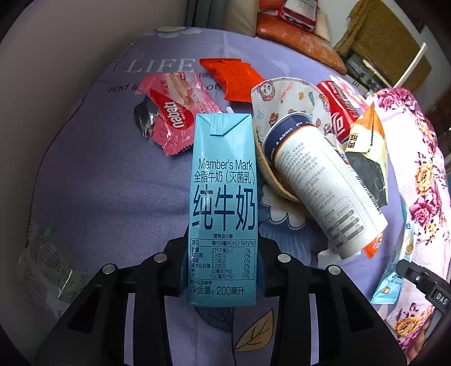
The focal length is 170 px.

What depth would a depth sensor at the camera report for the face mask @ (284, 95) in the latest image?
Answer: 12.7cm
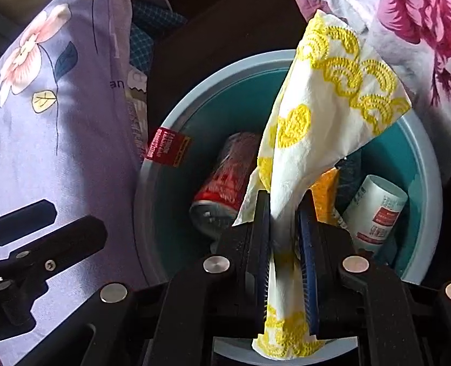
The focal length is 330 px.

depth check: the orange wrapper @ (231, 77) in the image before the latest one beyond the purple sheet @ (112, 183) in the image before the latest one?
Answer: Yep
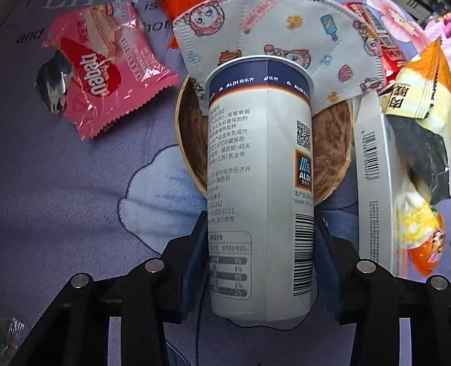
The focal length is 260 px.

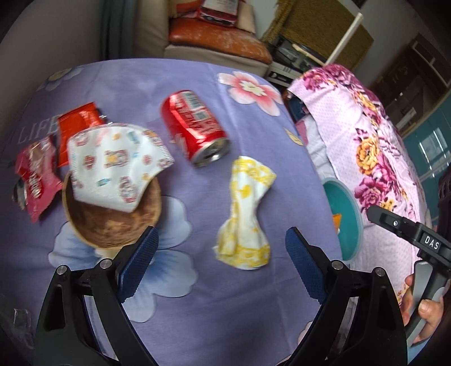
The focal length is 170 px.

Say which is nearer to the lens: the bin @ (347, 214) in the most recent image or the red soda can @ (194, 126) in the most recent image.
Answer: The red soda can
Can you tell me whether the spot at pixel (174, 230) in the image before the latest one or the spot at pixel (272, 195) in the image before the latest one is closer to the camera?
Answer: The spot at pixel (272, 195) in the image before the latest one
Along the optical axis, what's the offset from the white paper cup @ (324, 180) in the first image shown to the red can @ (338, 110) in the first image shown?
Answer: 8.1cm
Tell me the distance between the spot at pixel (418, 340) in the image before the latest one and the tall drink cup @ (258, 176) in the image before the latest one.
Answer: 8.3cm
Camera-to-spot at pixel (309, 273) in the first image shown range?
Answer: 6.8cm
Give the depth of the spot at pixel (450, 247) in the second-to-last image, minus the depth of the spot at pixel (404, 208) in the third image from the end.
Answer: -7.8cm
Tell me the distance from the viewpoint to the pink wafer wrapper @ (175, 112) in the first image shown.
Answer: 15.7cm
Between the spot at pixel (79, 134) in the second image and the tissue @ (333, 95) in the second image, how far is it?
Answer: 23.6cm
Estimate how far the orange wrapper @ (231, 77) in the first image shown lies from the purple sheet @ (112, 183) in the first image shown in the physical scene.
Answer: 16.3cm
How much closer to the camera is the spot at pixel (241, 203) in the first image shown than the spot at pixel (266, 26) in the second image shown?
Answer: 77.3cm
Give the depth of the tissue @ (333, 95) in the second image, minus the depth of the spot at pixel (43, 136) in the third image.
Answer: -2.9cm
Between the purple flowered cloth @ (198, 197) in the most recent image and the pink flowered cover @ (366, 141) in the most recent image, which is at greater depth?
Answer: The pink flowered cover
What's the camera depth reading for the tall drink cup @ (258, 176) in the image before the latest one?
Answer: 9.6cm
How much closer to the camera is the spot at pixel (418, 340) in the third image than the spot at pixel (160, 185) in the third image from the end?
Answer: 23.3cm
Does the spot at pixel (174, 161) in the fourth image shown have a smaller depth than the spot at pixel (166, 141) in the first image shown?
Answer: Nope
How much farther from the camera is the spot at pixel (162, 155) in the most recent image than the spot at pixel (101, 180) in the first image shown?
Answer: 4.1cm
